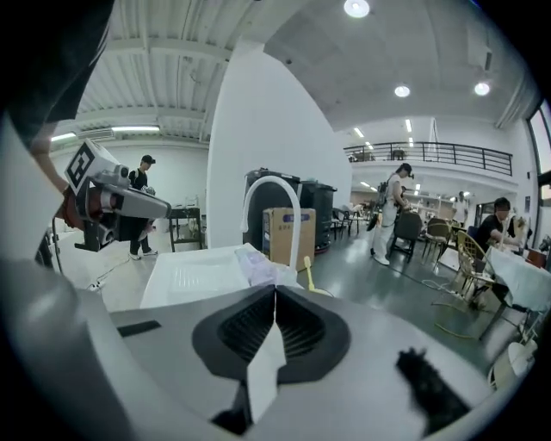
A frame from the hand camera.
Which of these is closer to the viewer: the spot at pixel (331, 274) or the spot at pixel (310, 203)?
the spot at pixel (331, 274)
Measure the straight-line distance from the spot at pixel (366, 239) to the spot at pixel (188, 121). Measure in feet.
17.3 feet
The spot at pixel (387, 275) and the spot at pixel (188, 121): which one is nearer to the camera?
the spot at pixel (387, 275)
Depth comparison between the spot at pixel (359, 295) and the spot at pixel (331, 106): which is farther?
the spot at pixel (331, 106)
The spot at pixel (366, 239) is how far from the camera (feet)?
9.5 feet
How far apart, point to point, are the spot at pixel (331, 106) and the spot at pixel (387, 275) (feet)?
22.9 feet
